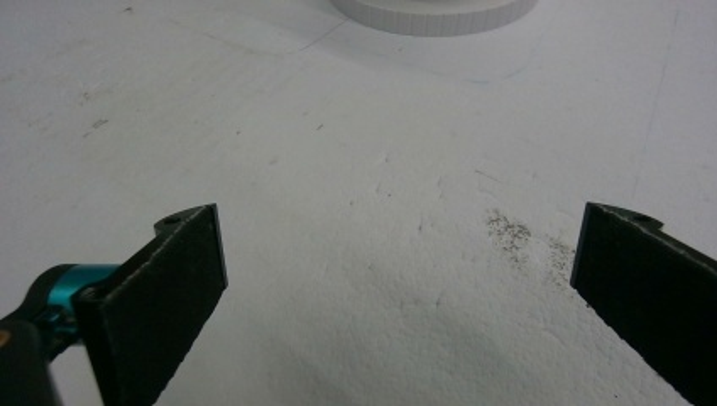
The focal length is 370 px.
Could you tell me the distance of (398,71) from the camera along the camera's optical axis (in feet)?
0.727

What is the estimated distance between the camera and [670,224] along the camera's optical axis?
0.147 meters

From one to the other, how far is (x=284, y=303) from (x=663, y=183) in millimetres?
170

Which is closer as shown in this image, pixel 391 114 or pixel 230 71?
pixel 391 114

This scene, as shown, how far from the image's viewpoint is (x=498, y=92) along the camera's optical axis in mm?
204

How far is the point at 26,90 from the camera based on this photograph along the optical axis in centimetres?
23.1

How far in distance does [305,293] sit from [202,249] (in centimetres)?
6.0

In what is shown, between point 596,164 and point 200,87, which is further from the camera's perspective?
point 200,87

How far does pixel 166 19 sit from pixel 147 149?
14.8 cm

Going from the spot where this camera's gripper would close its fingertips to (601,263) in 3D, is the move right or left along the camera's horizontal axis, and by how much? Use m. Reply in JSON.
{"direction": "right", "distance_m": 0.047}

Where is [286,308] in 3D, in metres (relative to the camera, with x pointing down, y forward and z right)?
(0.039, 0.135, -0.026)

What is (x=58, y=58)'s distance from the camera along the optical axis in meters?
0.252

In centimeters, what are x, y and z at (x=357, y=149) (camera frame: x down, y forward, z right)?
(-2.7, 18.3, 0.0)

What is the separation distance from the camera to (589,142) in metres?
0.177

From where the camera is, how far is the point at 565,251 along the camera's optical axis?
0.143 metres

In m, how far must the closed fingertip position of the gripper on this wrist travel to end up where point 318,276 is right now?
0.043

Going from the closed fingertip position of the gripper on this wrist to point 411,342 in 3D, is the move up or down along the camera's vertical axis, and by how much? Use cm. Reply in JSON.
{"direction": "down", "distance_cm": 3.9}

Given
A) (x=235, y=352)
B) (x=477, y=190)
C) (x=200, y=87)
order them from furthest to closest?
(x=200, y=87) > (x=477, y=190) > (x=235, y=352)

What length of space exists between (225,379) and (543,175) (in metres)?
0.154

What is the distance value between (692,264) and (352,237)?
0.107 metres

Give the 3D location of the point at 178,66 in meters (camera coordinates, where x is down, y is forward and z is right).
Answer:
(-0.089, 0.237, -0.116)

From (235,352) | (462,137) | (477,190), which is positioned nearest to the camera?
(235,352)

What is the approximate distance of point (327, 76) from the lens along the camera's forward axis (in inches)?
8.74

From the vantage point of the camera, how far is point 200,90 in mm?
221

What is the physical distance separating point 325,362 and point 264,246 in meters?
0.054

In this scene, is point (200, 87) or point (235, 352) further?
point (200, 87)

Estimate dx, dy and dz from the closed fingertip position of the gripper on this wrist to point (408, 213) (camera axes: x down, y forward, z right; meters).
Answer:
(-0.004, 0.046, 0.013)
